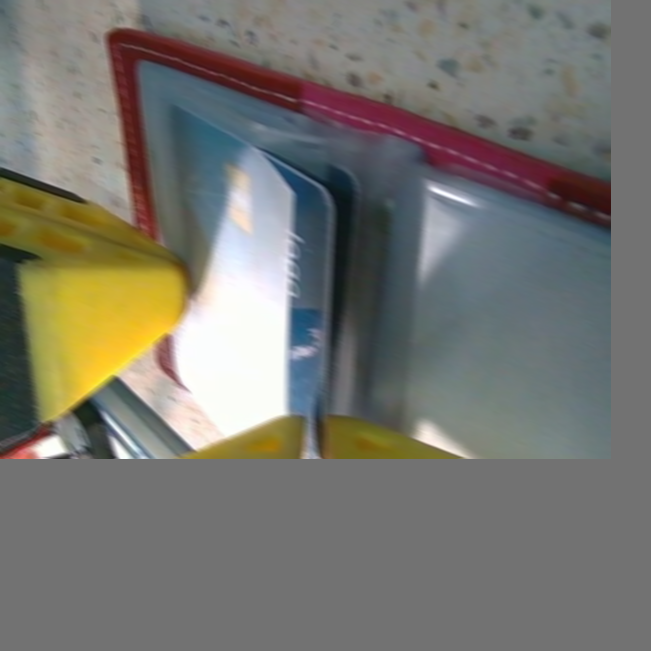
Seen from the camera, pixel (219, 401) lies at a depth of 14.6 centimetres.
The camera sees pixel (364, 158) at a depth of 8.1 centimetres.
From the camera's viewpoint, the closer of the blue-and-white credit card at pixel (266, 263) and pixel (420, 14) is pixel (420, 14).
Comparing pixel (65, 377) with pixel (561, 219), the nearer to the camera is pixel (561, 219).
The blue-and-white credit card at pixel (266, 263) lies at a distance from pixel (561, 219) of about 5.5 centimetres.
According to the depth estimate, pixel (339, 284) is 9.3 centimetres from the camera.
